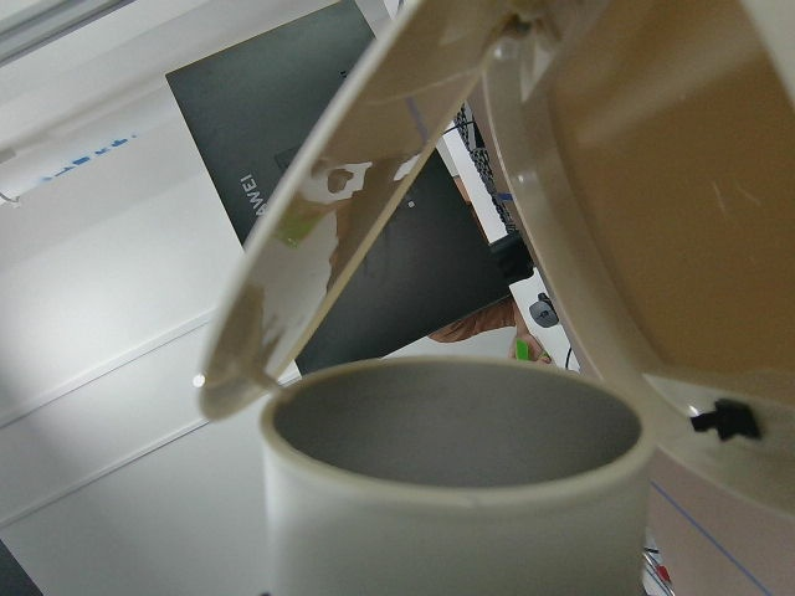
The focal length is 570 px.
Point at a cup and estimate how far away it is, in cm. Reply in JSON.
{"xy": [445, 477], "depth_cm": 15.5}
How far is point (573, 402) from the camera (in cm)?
14.6
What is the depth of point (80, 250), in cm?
254.1
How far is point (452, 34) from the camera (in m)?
0.118
